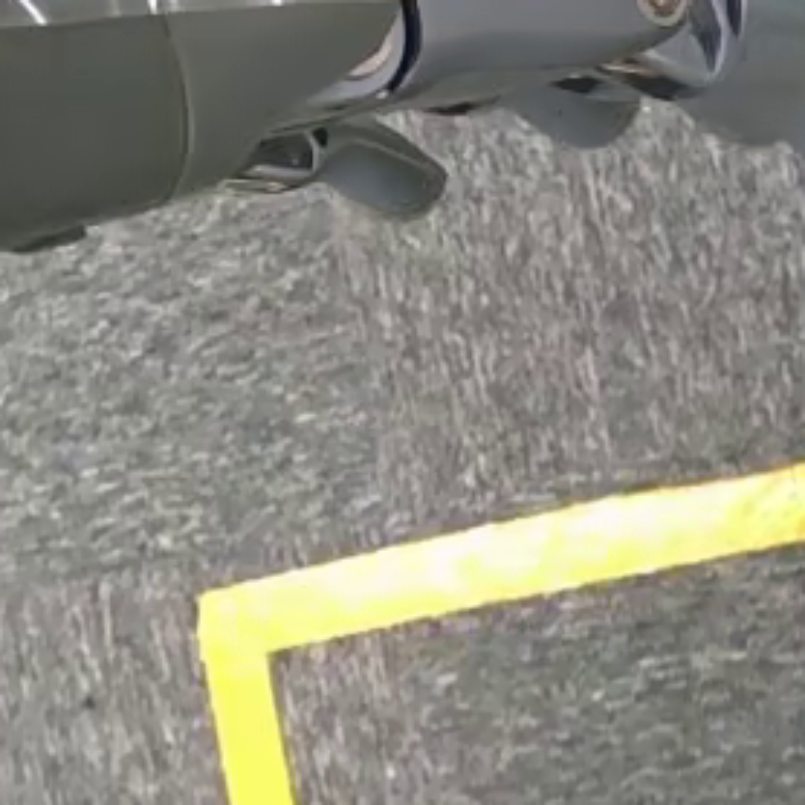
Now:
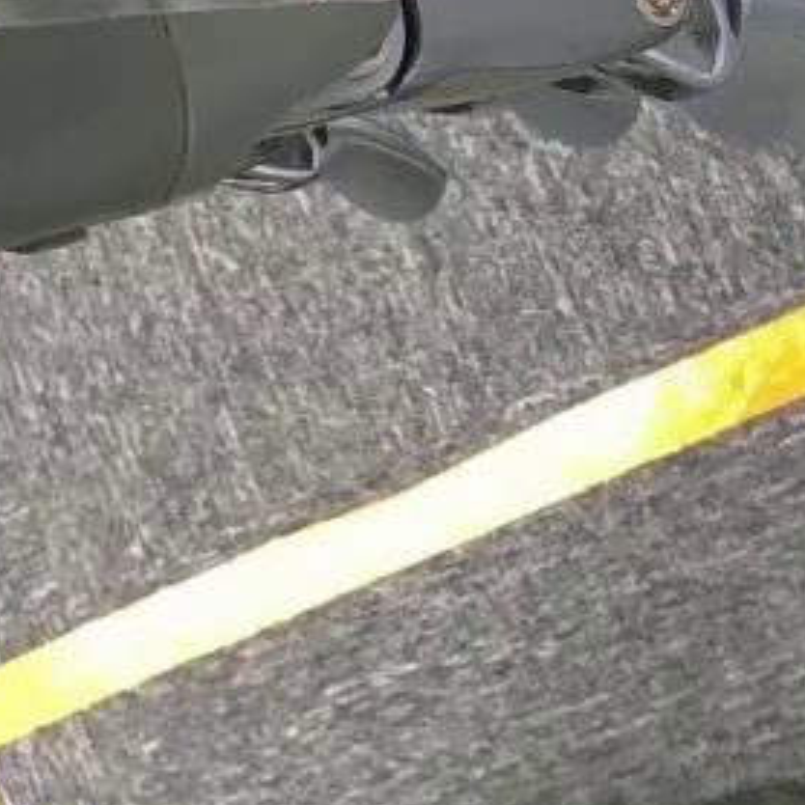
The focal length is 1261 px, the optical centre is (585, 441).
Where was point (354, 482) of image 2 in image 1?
[713, 452]
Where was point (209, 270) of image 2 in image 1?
[600, 206]
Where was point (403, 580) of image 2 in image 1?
[747, 563]
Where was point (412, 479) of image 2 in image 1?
[777, 461]
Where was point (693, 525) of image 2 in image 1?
out of view
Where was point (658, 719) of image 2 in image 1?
out of view
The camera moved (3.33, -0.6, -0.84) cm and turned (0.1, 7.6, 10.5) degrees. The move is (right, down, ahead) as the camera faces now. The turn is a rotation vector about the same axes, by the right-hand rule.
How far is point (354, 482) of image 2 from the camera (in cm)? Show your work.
Match in image 1: (713, 452)
Lens distortion: small
With the camera's turn undone = (713, 452) rotated by (-0.1, -7.6, -10.5) degrees = (546, 446)
Shift in x = 546 - 354 = 192 px
Pixels from centre = 546 - 585 = -39 px
Depth = (focal length · move right - pixels from centre · move ahead) / shift = (1261 · 3.33 - (-39) · (-0.84)) / 192 = (4199.13 - 32.76) / 192 = 4166.37 / 192 = 21.7 cm
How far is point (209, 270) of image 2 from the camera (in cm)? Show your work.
Match in image 1: (600, 206)
Lens distortion: small
With the camera's turn undone = (600, 206) rotated by (-0.1, -7.6, -10.5) degrees = (389, 223)
Shift in x = 389 - 209 = 180 px
Pixels from centre = 389 - 585 = -196 px
Depth = (focal length · move right - pixels from centre · move ahead) / shift = (1261 · 3.33 - (-196) · (-0.84)) / 180 = (4199.13 - 164.64) / 180 = 4034.49 / 180 = 22.4 cm
